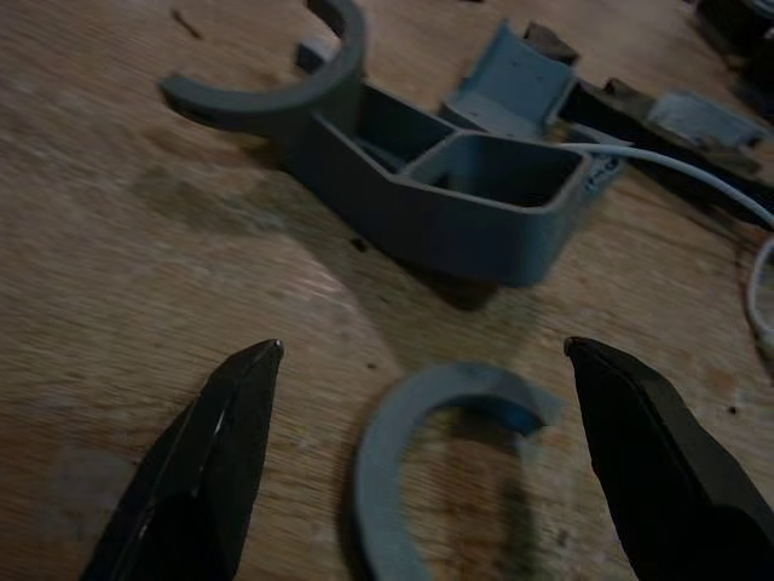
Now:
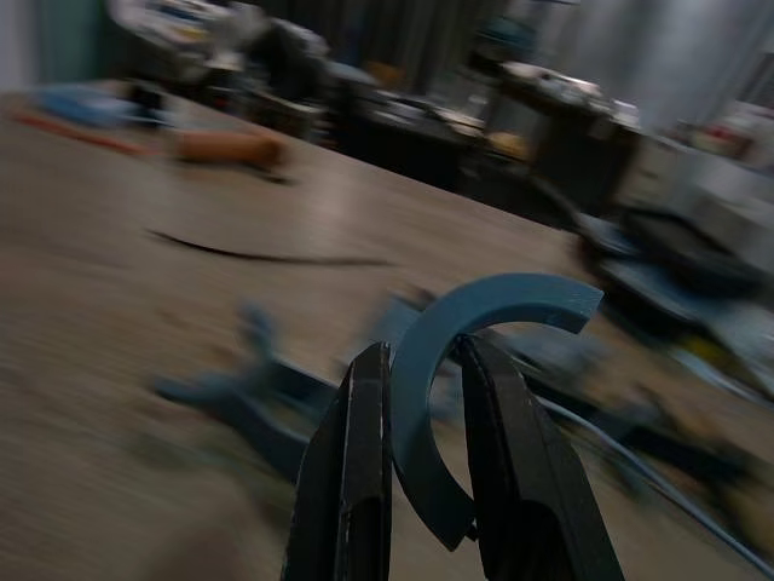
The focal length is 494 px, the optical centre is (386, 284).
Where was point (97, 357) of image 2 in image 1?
[76, 60]
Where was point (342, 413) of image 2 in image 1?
on the gripper
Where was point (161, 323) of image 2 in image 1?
[173, 30]
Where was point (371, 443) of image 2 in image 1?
on the gripper
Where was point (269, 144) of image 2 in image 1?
out of view
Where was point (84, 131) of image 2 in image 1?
out of view
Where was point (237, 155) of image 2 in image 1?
out of view
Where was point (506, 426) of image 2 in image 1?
on the gripper
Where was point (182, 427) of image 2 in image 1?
[221, 172]
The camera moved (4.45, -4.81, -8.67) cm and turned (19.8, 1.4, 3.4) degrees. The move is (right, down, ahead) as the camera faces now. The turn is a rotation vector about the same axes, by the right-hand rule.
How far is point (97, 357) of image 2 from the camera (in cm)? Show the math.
In image 1: (76, 60)
Lens distortion: small
With the camera's turn undone = (76, 60) rotated by (-19.8, -1.4, -3.4) degrees = (78, 260)
Disparity in y = 260 - 357 = -97 px
Pixels from centre = 260 - 284 = -24 px
Depth = (focal length * move down - pixels from centre * move ahead) / disparity = (494 * (-4.81) - (-24) * (-8.67)) / (-97) = (-2376.14 - 208.08) / (-97) = -2584.22 / (-97) = 26.6 cm
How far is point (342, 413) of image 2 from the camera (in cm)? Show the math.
In image 1: it moves with the camera, so can't triangulate
Depth by eye ~ 8.2 cm
